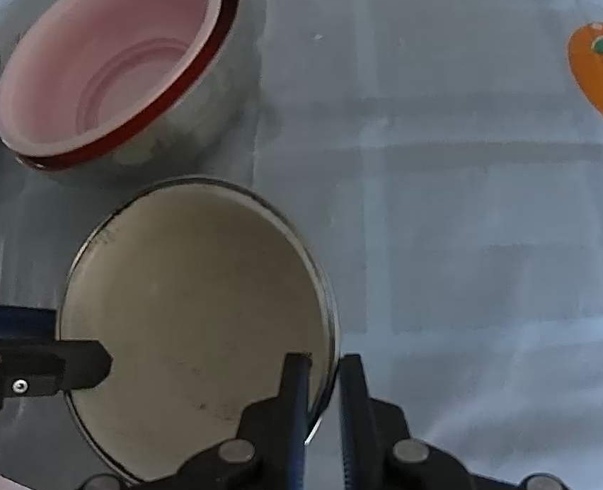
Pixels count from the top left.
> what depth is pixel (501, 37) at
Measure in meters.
Close to 0.187 meters.
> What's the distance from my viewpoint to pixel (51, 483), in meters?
It's roughly 0.177 meters from the lens.
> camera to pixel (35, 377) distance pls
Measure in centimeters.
Around 11.4 centimeters.
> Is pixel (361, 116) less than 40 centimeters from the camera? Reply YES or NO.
YES.
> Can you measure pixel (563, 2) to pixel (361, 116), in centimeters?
About 14.6 centimeters apart.
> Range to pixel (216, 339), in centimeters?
Maybe 16.1 centimeters.
